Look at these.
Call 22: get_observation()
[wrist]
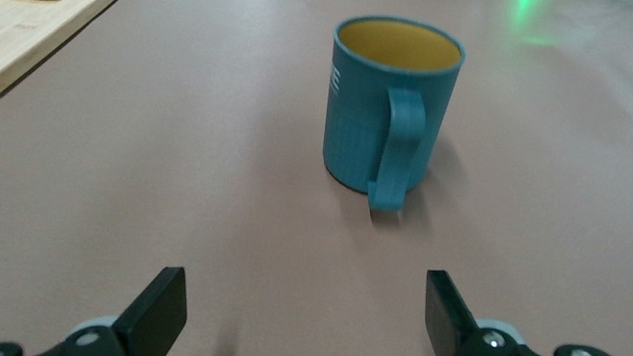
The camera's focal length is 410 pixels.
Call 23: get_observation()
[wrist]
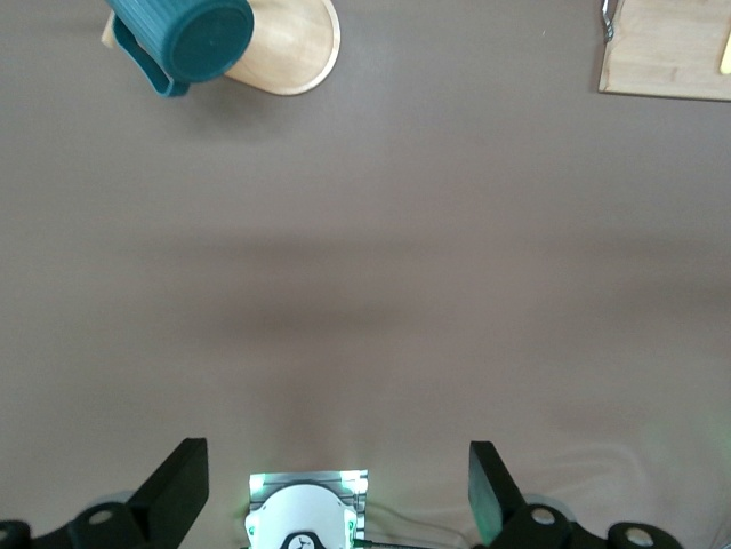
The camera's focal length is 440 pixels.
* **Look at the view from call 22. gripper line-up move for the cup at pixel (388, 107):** 41 mm right, then 64 mm up
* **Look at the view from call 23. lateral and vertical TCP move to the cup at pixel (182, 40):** 115 mm left, then 210 mm up
